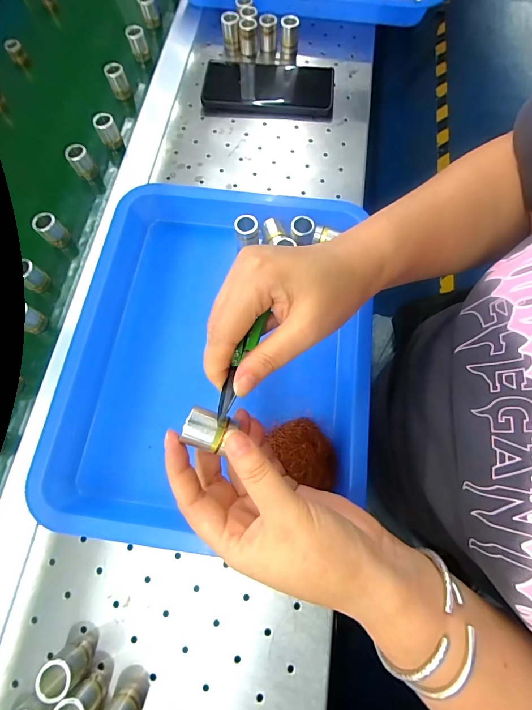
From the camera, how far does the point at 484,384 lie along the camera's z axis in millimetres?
212

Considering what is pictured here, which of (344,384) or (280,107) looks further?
(280,107)

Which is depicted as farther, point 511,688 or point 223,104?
point 223,104

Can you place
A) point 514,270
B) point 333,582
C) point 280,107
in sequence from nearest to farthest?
point 333,582, point 514,270, point 280,107

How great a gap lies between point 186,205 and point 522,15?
7.210 feet

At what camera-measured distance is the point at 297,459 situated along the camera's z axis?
0.25 meters

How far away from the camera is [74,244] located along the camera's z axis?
1.259 ft

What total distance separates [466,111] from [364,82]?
126.1 centimetres

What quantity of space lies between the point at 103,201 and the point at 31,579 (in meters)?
0.38

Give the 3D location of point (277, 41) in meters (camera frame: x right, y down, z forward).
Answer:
(0.015, -0.430, 0.463)

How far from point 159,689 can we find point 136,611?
0.05m

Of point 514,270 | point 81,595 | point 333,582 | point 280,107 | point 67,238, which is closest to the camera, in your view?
point 333,582

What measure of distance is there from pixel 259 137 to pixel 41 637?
52.9cm

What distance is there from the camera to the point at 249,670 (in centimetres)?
24.7

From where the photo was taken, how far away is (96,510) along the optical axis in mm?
263

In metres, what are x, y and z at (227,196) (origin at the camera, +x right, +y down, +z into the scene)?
(-0.039, -0.162, 0.345)

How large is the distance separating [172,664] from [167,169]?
473 mm

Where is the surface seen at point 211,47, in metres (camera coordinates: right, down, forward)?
(-0.076, -0.426, 0.468)

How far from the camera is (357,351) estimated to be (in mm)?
308

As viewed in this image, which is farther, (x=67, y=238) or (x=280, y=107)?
(x=280, y=107)

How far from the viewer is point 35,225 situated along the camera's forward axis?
0.35m

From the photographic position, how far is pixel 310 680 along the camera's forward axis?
246mm

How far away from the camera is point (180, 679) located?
0.806 feet
